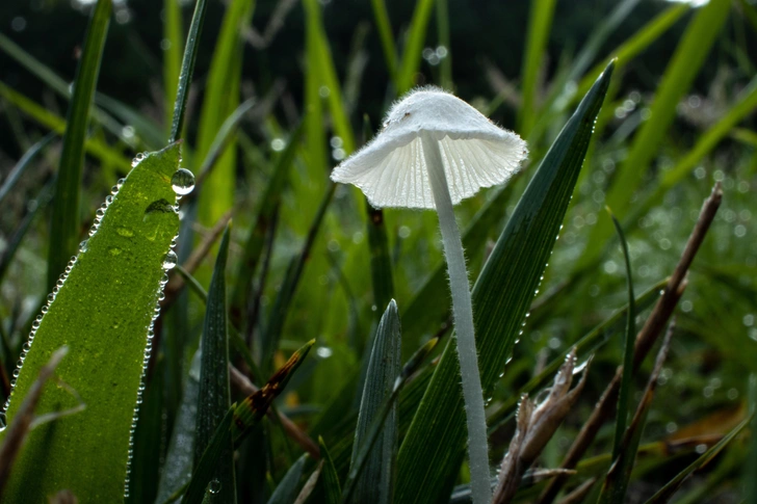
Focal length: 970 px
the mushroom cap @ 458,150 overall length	1.9 centimeters
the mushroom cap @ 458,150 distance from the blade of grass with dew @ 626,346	2.8 centimeters
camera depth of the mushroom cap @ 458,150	10.6 centimeters
